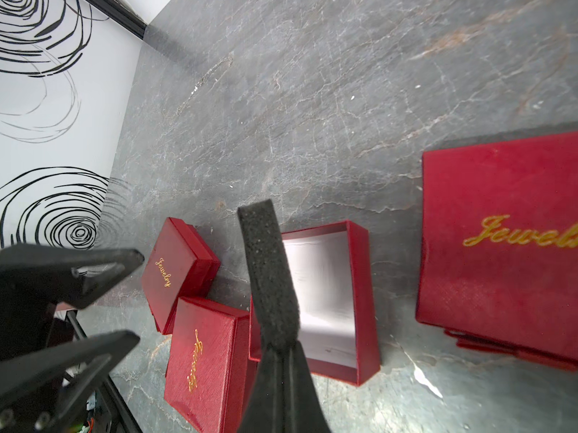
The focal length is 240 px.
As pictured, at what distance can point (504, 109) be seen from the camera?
134 millimetres

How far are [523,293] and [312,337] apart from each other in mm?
121

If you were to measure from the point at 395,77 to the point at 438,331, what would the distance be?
156mm

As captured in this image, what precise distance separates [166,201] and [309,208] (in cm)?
26.3

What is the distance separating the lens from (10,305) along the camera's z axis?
0.490ft

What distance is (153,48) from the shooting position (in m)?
0.551

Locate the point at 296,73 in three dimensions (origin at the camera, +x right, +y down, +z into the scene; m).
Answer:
(0.007, -0.132, 0.239)

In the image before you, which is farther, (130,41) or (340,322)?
(130,41)

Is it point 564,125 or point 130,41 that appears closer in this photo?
point 564,125

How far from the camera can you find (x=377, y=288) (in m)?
0.157

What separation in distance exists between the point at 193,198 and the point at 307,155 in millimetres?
180

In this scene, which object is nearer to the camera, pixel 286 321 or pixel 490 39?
pixel 286 321

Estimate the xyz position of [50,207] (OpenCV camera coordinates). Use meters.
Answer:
(-0.566, -0.020, 0.555)

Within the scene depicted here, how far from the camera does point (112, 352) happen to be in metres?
0.134

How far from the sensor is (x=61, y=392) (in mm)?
142

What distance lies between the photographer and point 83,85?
58.8 centimetres

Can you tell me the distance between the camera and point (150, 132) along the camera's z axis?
0.462 meters

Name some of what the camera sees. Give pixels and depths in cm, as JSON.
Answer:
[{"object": "closed red boxes", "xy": [176, 273], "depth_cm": 24.1}]
